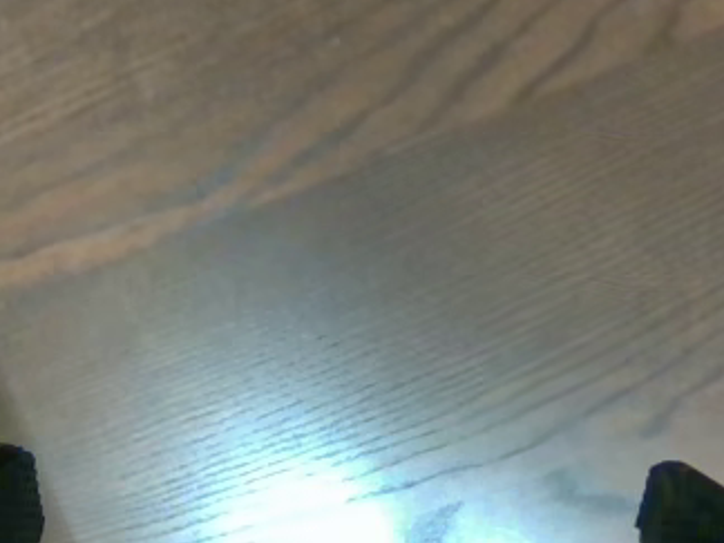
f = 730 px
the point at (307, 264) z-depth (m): 0.367
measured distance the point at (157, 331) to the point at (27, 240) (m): 0.083
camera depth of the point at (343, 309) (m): 0.370
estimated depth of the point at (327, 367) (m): 0.375
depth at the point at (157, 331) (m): 0.376
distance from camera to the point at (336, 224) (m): 0.363
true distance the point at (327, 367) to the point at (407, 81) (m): 0.149
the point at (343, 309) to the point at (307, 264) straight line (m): 0.029
